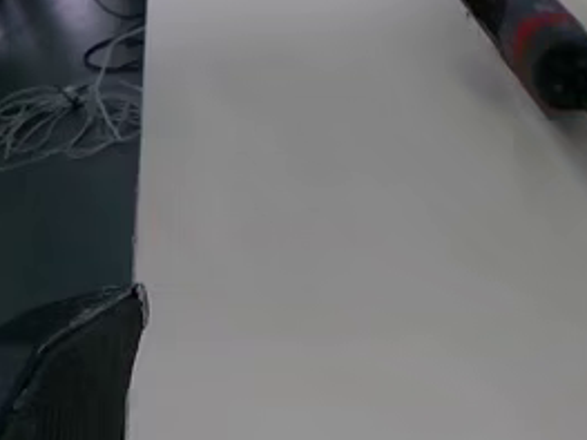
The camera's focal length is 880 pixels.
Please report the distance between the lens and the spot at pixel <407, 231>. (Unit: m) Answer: about 0.325 m
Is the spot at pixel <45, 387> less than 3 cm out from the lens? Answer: no
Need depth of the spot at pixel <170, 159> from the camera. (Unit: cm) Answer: about 38.0 cm
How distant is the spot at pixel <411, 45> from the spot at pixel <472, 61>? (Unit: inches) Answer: about 1.3 in
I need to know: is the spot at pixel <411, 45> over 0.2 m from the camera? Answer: yes
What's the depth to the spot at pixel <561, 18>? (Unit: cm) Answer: about 36.5 cm
